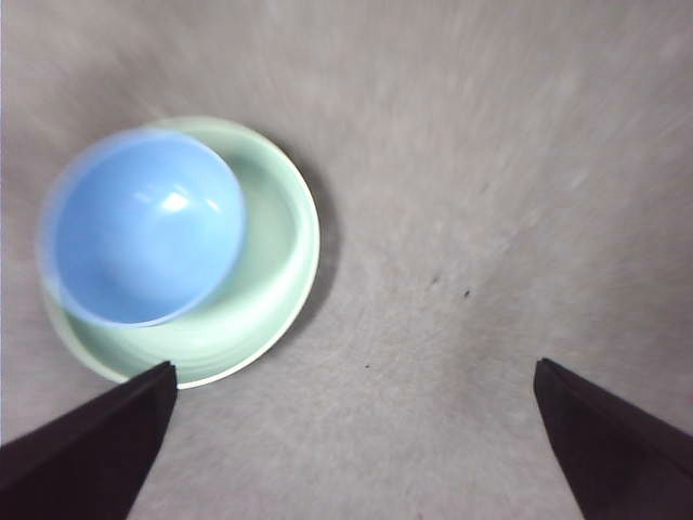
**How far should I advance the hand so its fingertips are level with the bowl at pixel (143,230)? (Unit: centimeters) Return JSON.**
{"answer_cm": 24.3}

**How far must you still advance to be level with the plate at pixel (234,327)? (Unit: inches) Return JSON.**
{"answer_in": 8.0}

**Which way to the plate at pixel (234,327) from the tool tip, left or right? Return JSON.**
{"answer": "left"}

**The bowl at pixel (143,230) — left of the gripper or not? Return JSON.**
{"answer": true}

